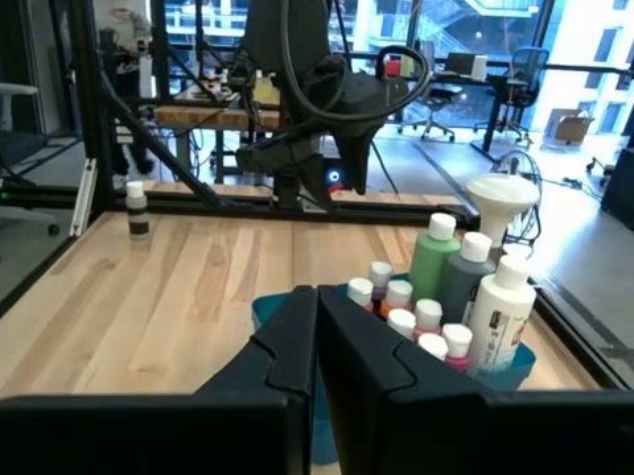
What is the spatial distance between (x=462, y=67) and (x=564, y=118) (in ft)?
4.755

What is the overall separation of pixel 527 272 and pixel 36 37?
396.7 centimetres

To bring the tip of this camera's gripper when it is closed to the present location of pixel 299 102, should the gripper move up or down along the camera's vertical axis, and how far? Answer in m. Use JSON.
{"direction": "up", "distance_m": 0.133}

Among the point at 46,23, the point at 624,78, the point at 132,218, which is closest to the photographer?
the point at 132,218

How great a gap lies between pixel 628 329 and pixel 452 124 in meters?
3.047

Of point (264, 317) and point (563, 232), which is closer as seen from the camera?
point (264, 317)

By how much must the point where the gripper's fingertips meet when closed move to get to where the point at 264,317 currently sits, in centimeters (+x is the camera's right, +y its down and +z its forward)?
(-6.2, 7.3, 37.9)

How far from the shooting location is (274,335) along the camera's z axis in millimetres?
76

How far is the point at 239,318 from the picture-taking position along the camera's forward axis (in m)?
0.561

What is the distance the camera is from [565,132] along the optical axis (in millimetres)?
4594

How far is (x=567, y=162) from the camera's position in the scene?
13.389ft

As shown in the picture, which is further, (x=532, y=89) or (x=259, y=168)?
(x=532, y=89)

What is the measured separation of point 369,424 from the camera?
6.7cm

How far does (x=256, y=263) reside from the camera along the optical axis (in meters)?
0.692

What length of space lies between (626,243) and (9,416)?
11.013ft

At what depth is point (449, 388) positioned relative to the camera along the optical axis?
0.060 metres

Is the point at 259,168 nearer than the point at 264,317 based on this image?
Yes

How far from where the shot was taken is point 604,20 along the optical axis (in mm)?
4004

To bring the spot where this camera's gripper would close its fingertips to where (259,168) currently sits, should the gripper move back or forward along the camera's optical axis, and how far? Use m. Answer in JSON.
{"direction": "forward", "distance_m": 0.277}

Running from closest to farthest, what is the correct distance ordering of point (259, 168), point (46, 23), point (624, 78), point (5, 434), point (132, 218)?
point (5, 434) < point (259, 168) < point (132, 218) < point (46, 23) < point (624, 78)

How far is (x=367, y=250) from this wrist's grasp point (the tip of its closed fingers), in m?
0.661

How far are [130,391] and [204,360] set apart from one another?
0.281ft

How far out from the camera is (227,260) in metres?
0.692

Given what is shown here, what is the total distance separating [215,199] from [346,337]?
77.8 cm

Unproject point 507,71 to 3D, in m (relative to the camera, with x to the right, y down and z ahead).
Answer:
(1.727, -1.510, 4.031)

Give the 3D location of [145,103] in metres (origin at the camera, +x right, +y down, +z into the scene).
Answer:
(-0.708, -0.554, 1.716)

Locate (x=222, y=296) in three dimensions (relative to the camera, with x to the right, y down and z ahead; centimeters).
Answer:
(-13.5, 8.3, 59.9)
